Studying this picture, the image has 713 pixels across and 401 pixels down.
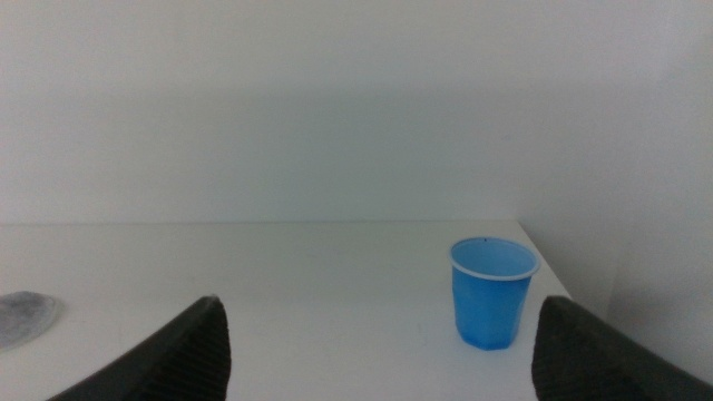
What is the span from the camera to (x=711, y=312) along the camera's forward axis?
51.9 centimetres

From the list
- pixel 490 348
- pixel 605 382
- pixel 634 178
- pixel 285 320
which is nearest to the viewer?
pixel 605 382

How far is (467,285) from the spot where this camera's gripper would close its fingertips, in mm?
294

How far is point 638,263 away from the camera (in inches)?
25.13

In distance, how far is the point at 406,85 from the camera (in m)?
0.60

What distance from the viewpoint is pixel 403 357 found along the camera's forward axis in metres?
0.42

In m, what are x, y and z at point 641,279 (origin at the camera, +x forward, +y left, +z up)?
(0.634, -0.366, -0.095)

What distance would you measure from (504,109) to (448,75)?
8.1 cm

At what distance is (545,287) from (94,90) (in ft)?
1.81

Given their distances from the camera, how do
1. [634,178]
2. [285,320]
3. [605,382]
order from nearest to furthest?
[605,382]
[285,320]
[634,178]

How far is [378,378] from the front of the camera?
0.39 meters

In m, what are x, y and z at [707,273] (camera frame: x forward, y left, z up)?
(0.522, -0.372, -0.073)

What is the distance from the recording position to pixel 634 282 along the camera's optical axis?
64.8 centimetres

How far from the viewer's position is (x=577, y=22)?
0.57m

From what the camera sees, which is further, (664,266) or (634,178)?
(634,178)

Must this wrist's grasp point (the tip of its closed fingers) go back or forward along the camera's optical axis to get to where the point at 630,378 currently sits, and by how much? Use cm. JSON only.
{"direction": "back", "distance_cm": 3.7}

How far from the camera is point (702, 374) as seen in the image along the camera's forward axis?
0.53 m

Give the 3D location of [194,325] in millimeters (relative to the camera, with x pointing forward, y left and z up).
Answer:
(99, 30, -24)

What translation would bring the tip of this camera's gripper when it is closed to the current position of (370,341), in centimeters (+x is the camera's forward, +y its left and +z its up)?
(31.7, -1.1, -8.8)

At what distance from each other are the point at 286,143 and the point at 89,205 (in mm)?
274

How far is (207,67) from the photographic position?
58.8cm

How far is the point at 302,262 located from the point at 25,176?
0.38 m

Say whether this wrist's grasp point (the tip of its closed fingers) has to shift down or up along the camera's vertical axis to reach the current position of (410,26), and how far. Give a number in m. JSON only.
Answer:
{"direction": "up", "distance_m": 0.232}

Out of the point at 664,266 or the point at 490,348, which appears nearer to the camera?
the point at 490,348

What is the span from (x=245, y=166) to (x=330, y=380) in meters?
0.33

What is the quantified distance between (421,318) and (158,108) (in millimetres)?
395

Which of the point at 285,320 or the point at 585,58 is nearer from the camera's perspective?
the point at 285,320
